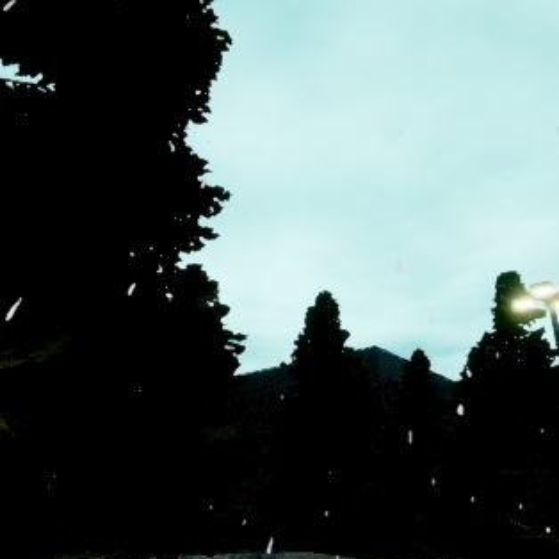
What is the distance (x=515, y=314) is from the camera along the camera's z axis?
92.9 feet

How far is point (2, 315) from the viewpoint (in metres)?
7.85

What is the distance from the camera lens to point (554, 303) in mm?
19803

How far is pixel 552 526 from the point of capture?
2369 centimetres
